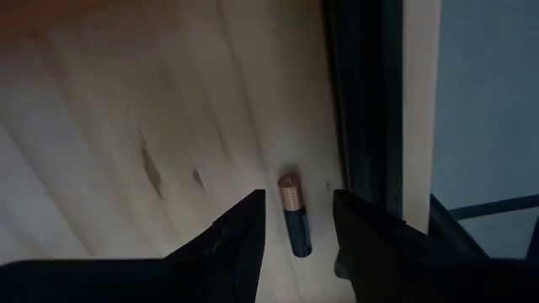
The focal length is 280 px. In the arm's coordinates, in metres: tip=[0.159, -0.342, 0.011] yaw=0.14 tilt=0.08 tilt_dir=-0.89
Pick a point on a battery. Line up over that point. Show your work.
Battery: pixel (294, 215)
Where the gripper would land: (293, 179)
Offset right in the image: about 0.001 m
Offset up in the image: about -0.017 m
Image right, in the arm's axes = (cos(yaw), sin(yaw)) = (cos(0.14), sin(0.14)) = (0.990, 0.140)
Image up, in the arm's axes = (-sin(yaw), cos(yaw)) = (-0.140, 0.990)
Move = offset right * image right + offset up * image up = 0.001 * (0.990, 0.140) + (-0.017) * (-0.140, 0.990) = (0.003, -0.017) m
Goal = tip + move = (0.159, -0.342) + (0.003, -0.017) = (0.162, -0.359) m
Length of the move = sqrt(0.003^2 + (-0.017)^2) = 0.017 m
Lined up before the move (within 0.02 m)? 0.017 < 0.02, so yes
